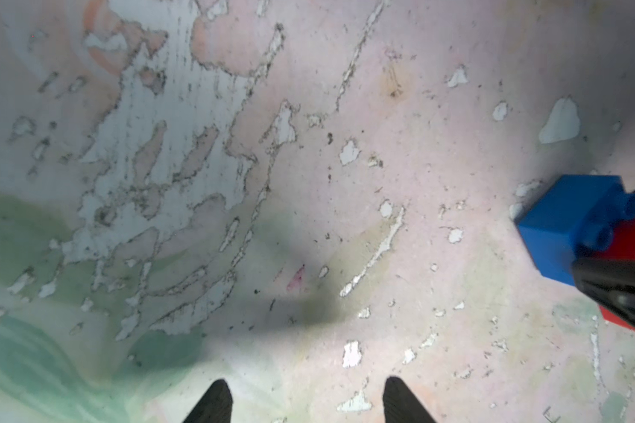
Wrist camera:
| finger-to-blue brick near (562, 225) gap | 10.8 centimetres. |
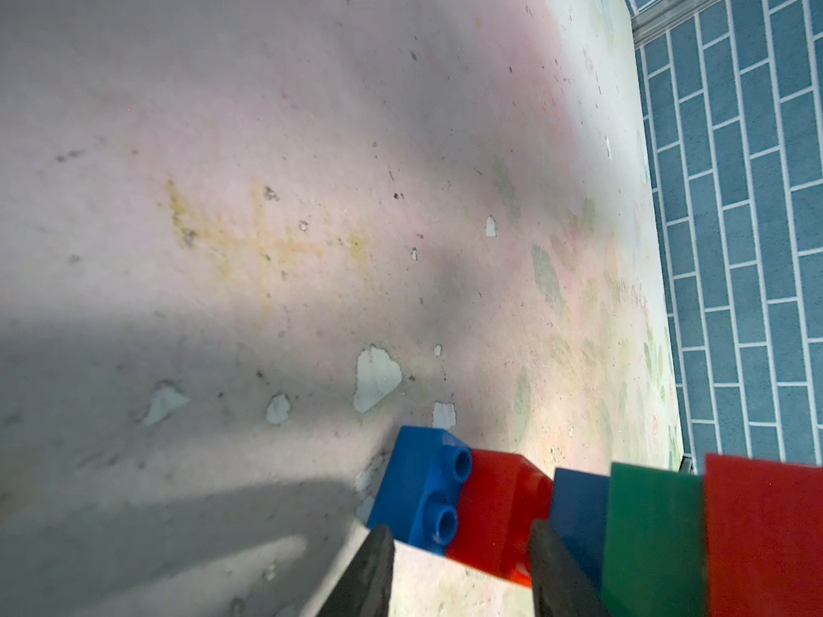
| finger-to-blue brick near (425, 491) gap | 1.2 centimetres. |
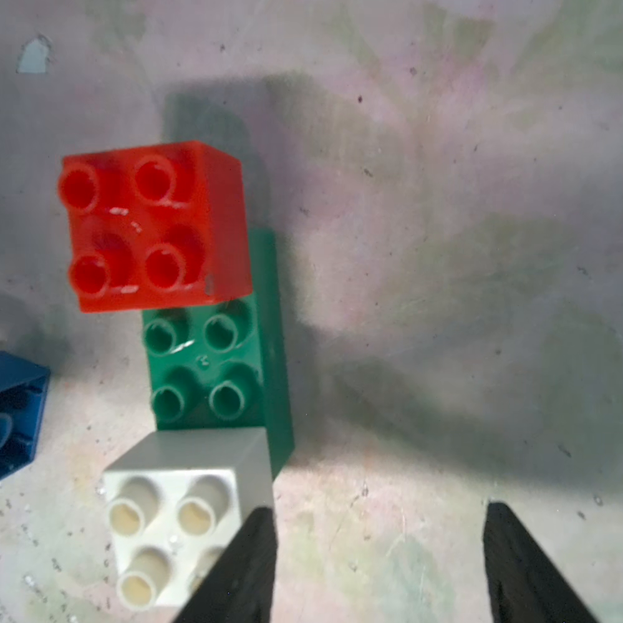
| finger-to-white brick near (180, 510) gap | 4.0 centimetres. |
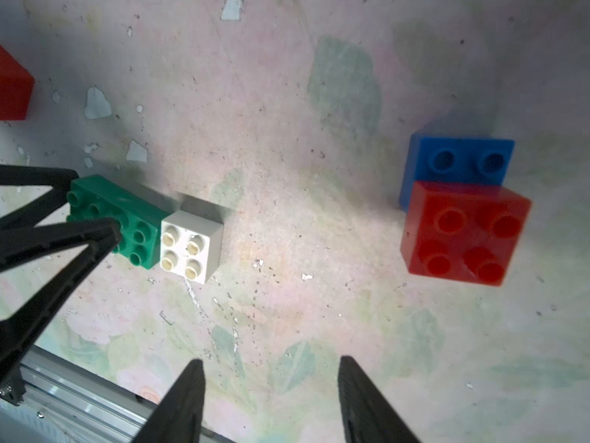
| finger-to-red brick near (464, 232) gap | 8.5 centimetres. |
